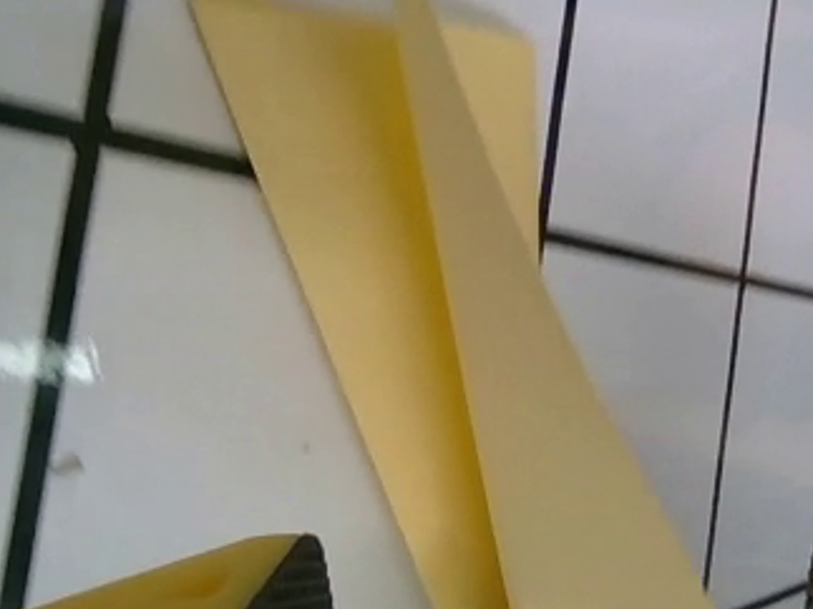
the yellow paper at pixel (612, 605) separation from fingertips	6.9 cm
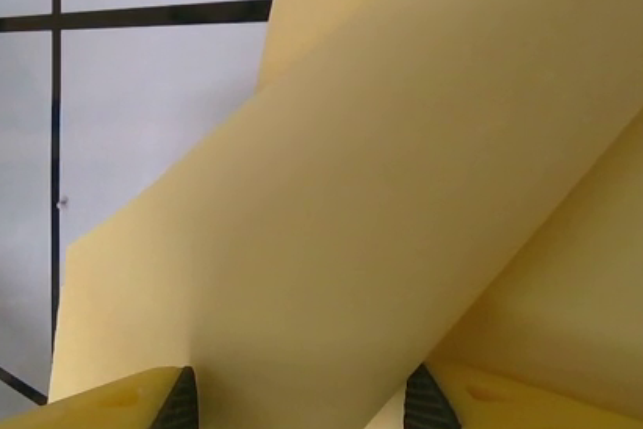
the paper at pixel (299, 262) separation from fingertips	2.0 cm
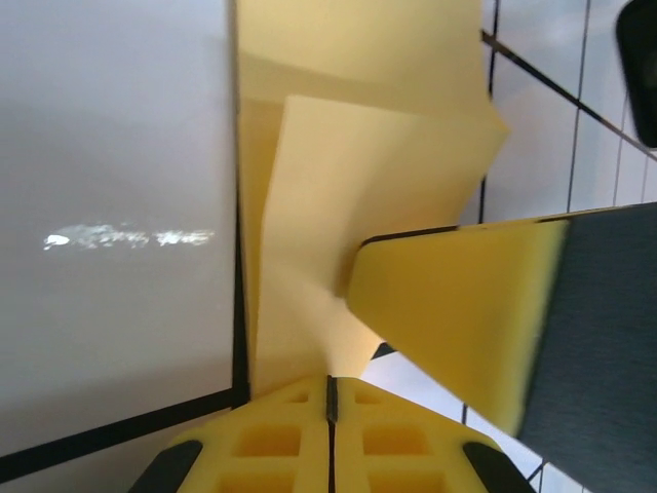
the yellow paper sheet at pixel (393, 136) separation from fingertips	6.5 cm
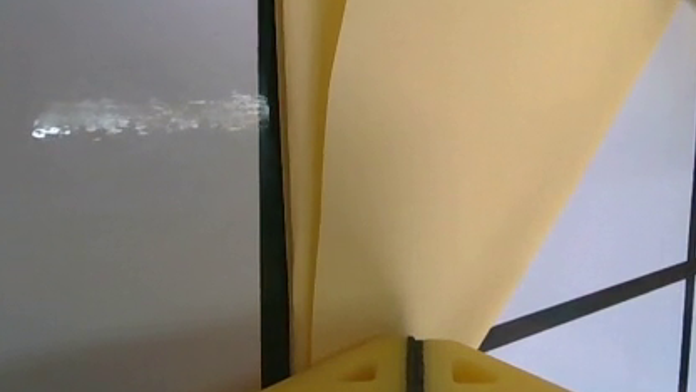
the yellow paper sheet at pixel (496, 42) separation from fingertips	5.0 cm
